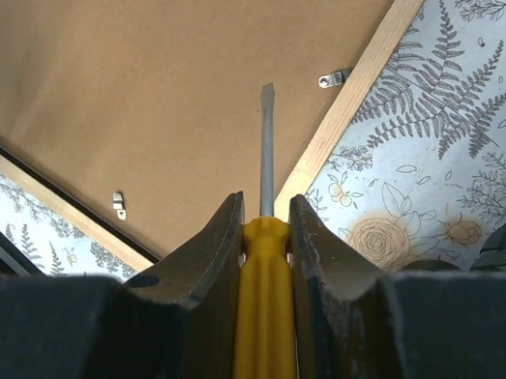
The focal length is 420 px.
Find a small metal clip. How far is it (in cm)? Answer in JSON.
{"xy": [332, 79], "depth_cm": 26.8}
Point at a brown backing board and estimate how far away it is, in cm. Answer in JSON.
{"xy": [115, 25], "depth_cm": 30.2}
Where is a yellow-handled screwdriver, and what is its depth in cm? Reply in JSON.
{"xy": [266, 344], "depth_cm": 9.5}
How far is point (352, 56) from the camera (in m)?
0.265
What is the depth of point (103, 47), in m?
0.308
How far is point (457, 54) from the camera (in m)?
0.253
